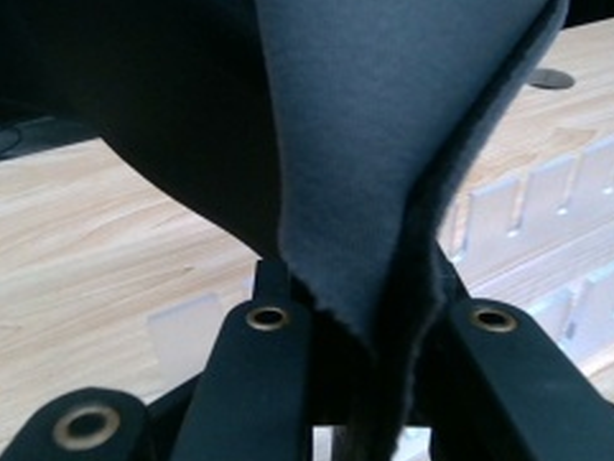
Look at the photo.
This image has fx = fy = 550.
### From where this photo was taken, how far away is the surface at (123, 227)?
approx. 0.339 m

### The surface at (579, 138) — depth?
approx. 0.415 m

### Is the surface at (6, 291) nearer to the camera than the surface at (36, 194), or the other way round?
the surface at (6, 291)

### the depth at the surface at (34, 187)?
approx. 0.373 m

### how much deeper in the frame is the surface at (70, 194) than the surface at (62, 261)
approx. 0.049 m

